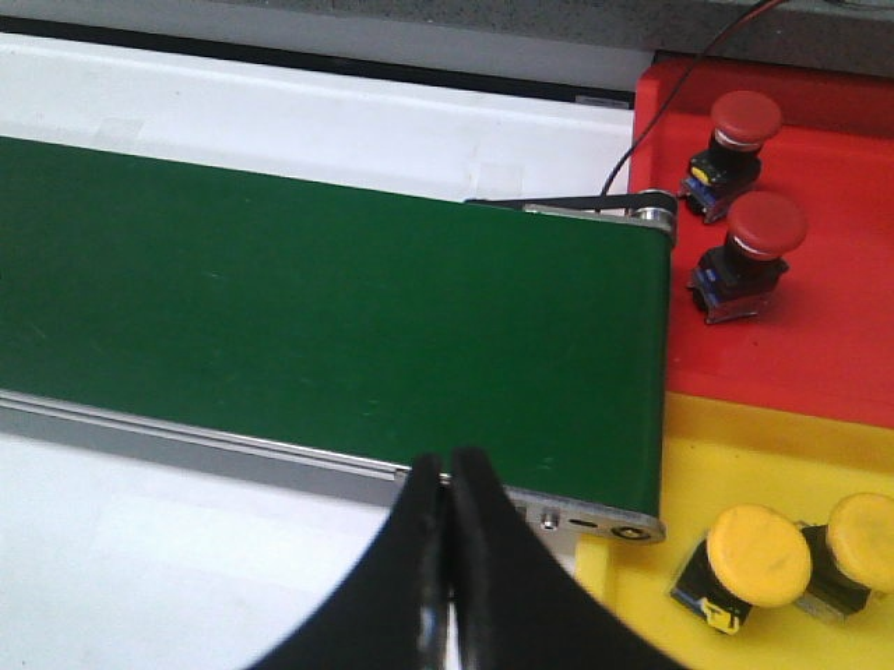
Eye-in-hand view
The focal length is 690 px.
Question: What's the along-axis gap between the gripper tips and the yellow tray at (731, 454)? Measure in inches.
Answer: About 8.5 in, forward only.

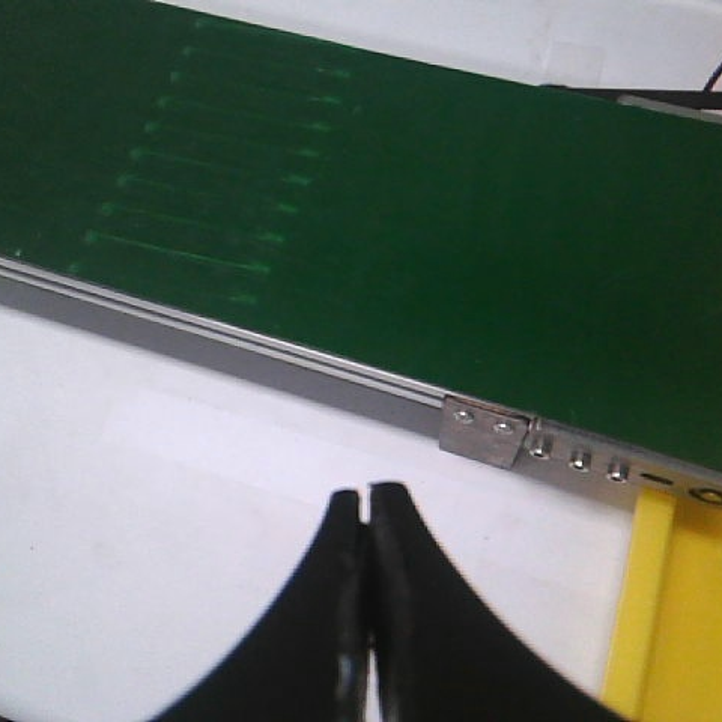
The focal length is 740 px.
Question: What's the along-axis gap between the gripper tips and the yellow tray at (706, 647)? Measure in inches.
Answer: About 5.7 in, forward only.

